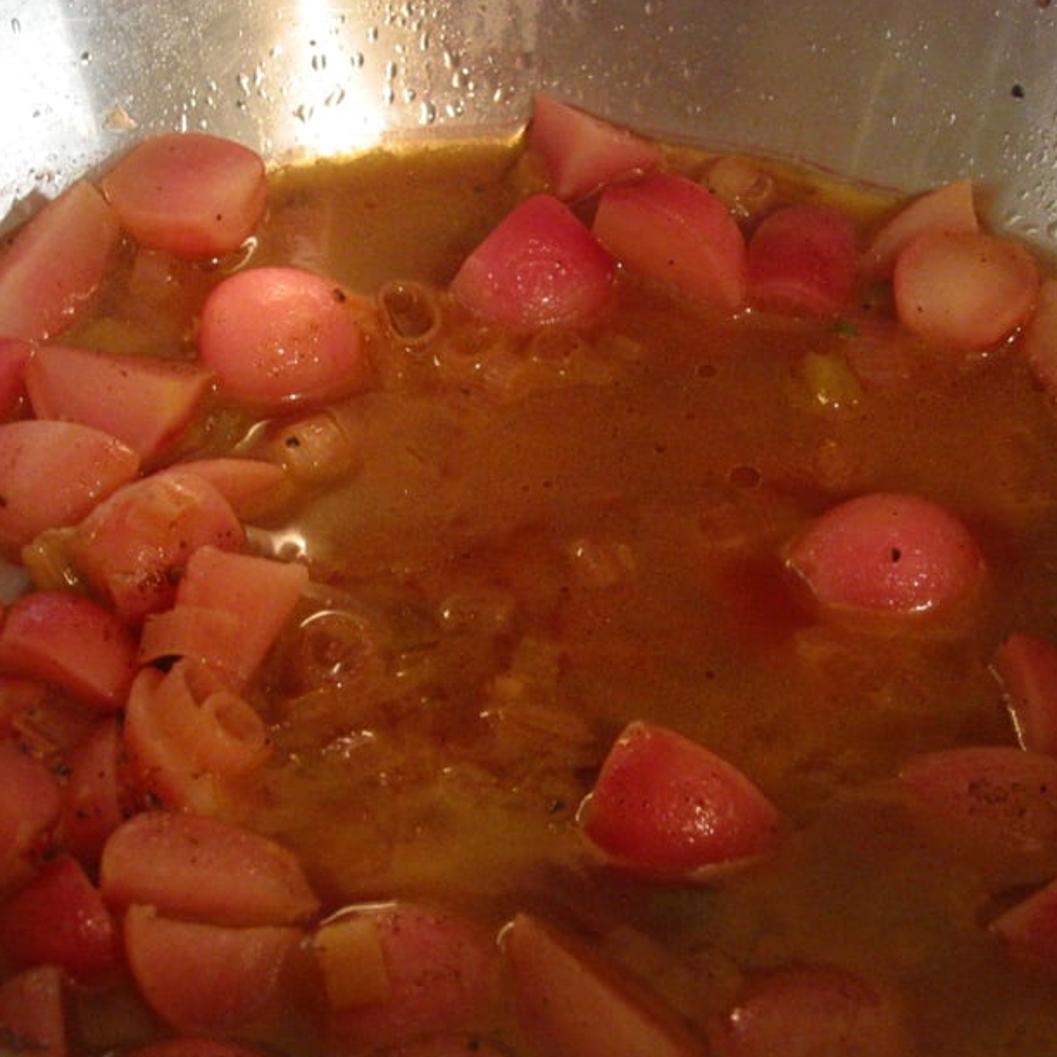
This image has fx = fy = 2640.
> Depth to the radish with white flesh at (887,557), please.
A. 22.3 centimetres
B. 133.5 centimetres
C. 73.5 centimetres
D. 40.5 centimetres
D
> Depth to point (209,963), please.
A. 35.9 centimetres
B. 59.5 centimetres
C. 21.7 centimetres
A
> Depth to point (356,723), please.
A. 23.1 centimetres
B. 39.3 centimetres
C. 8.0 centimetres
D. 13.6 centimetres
B
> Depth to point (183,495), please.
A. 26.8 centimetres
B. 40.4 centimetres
B
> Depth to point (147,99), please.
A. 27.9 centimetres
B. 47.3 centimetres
B
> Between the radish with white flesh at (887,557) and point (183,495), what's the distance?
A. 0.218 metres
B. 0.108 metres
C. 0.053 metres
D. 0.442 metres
B
